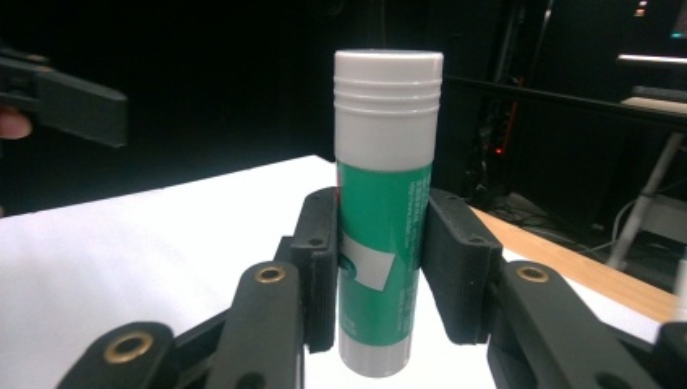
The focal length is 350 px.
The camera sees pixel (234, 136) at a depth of 3.9 ft.
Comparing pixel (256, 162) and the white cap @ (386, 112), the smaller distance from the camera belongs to the white cap @ (386, 112).
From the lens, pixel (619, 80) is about 4.5 ft away.
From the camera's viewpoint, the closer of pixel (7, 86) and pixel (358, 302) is pixel (358, 302).
